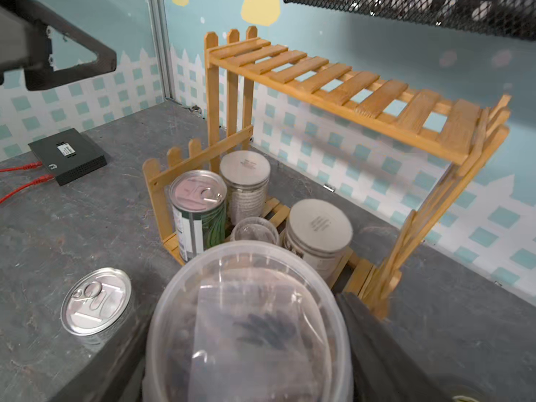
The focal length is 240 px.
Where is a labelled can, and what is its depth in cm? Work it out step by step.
Position in the image: (199, 188)
Opposite edges: (173, 219), (225, 209)
Size in the image = √((225 - 173)² + (219 - 209)²) = 53 px
Physical size ≈ 6.8 cm
Depth = focal length × physical size / size in the image = 240 × 6.8 / 53 = 30.8 cm
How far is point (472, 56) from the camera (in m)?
0.350
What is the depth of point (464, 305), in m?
0.383
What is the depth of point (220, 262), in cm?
10.2
